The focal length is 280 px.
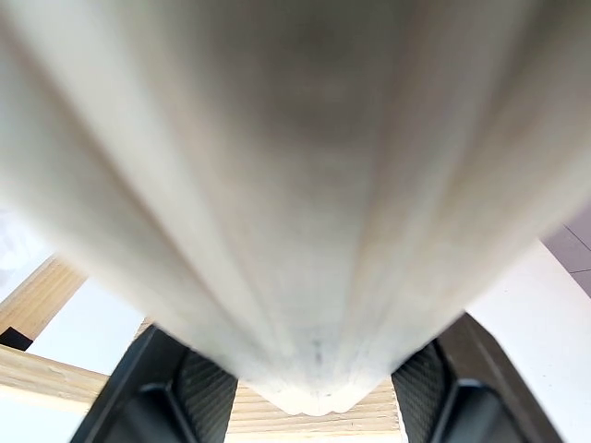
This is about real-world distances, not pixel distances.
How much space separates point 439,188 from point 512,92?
0.016 meters

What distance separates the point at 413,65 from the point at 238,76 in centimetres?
2.3

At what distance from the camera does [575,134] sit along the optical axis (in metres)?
0.042

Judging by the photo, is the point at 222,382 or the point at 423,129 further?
the point at 222,382

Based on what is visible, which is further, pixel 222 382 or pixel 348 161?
pixel 222 382

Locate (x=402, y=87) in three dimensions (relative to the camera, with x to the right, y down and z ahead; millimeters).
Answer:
(13, -20, 37)

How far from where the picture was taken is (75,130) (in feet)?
0.145

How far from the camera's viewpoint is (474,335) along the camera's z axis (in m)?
0.059

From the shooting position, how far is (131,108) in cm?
4.2

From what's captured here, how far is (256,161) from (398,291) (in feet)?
0.117

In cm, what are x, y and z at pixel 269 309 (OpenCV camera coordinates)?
(-0.7, 1.4, 5.7)

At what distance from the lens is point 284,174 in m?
0.043

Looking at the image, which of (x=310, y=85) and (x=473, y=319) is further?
(x=473, y=319)

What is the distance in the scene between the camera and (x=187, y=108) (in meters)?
0.041

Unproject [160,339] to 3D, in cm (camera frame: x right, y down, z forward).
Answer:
(-3.1, 2.1, 6.0)

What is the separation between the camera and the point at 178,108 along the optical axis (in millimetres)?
41

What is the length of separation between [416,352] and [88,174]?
2.91 inches

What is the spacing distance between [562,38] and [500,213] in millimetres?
25

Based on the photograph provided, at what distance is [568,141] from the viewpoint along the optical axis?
0.140 feet

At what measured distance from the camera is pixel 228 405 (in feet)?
0.242
